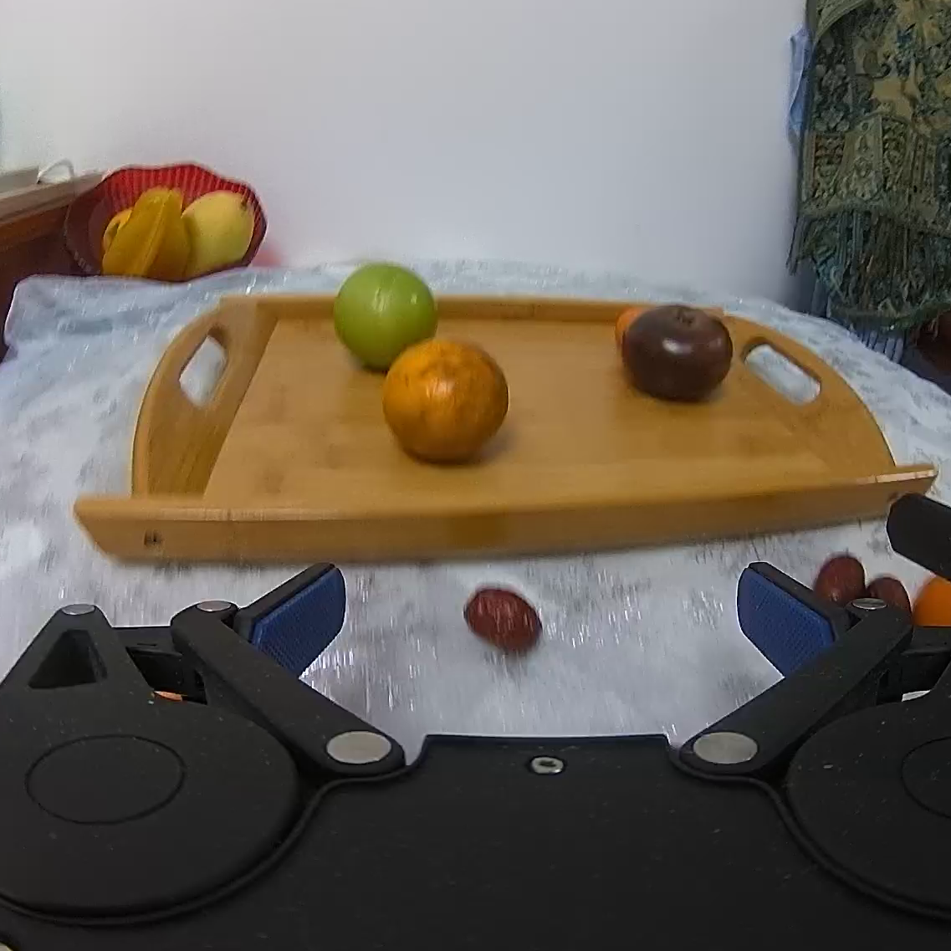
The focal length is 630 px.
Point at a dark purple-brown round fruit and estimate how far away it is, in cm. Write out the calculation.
Position in the image: (676, 347)
Edge pixels: (622, 352), (733, 352)
Size in the image = 733 - 622 = 111 px
Real size ≈ 6.4 cm
Depth = focal length * real size / size in the image = 630 * 6.4 / 111 = 36.3 cm
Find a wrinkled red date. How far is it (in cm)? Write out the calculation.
Position in the image: (499, 615)
Edge pixels: (470, 599), (537, 638)
Size in the image = sqrt((537 - 470)^2 + (638 - 599)^2) = 78 px
Real size ≈ 2.6 cm
Depth = focal length * real size / size in the image = 630 * 2.6 / 78 = 21.0 cm
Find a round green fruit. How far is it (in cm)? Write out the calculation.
Position in the image: (383, 302)
Edge pixels: (341, 341), (423, 281)
Size in the image = sqrt((423 - 341)^2 + (341 - 281)^2) = 102 px
Real size ≈ 5.7 cm
Depth = focal length * real size / size in the image = 630 * 5.7 / 102 = 35.2 cm
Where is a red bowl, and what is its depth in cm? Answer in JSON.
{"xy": [95, 207], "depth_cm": 50.8}
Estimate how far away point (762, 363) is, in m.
0.438
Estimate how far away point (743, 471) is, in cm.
29.6
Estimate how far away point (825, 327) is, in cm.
66.6
